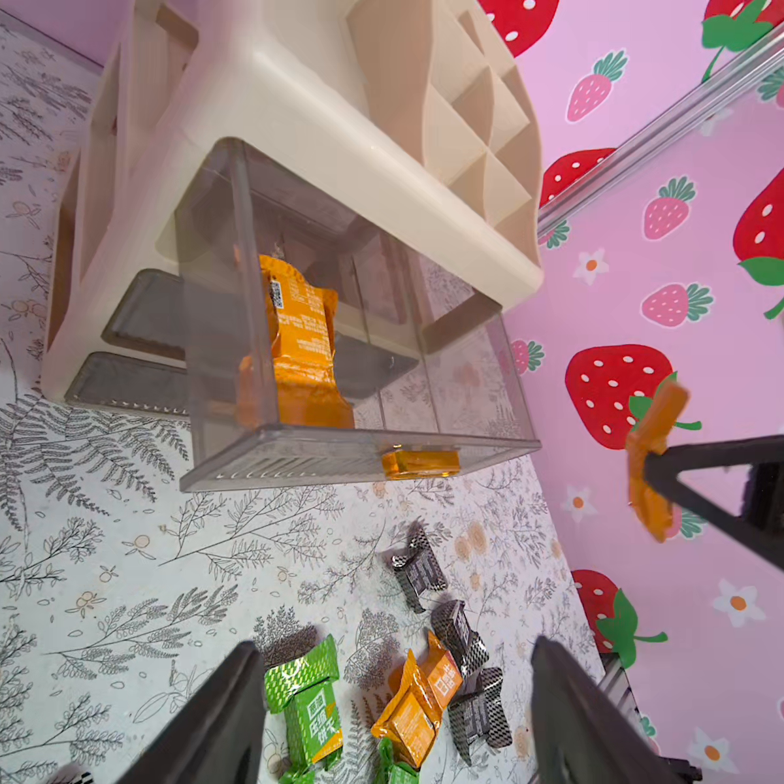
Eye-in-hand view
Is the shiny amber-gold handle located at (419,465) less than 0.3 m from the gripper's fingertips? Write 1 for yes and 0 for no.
1
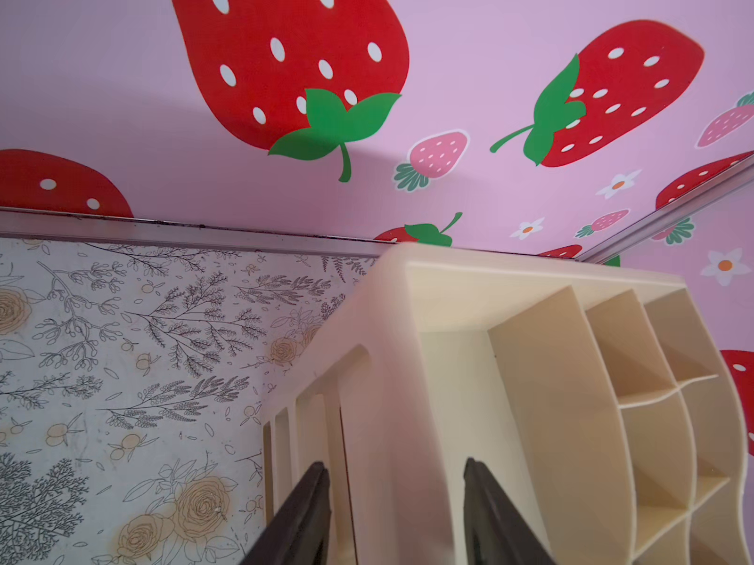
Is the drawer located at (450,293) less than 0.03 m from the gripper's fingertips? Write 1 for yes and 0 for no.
0
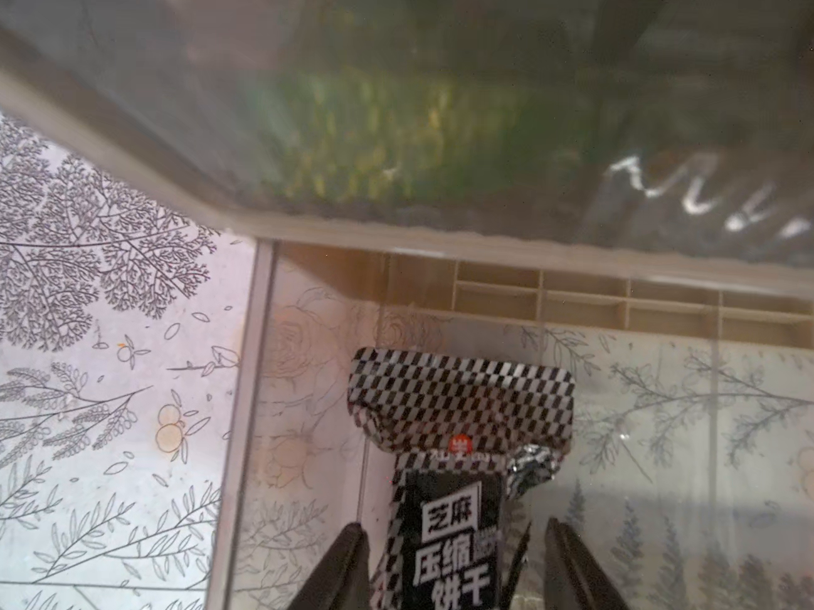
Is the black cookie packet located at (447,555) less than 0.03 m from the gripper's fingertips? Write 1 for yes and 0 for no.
1
